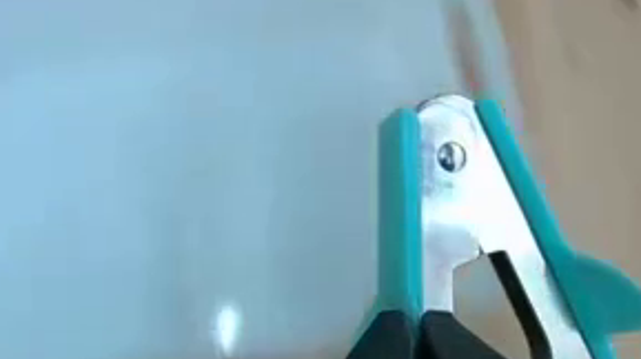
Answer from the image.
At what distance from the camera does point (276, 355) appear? 23.8 cm.
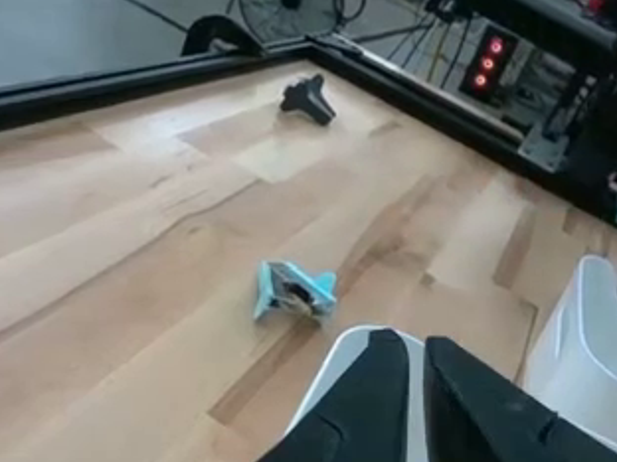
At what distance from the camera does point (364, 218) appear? 48.1 cm.
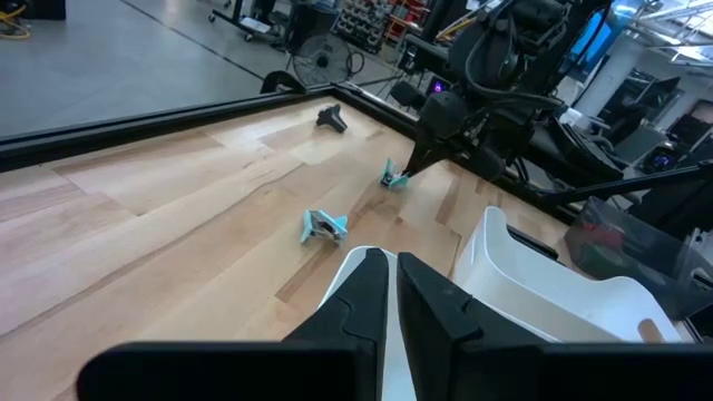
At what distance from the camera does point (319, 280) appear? 31.4 cm.
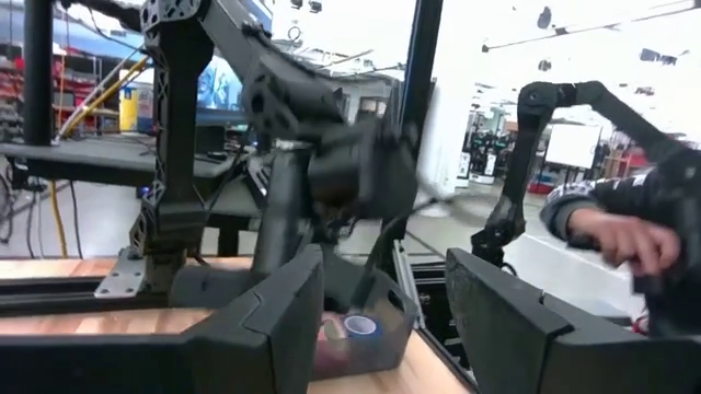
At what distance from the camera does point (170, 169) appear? 46.0 cm.
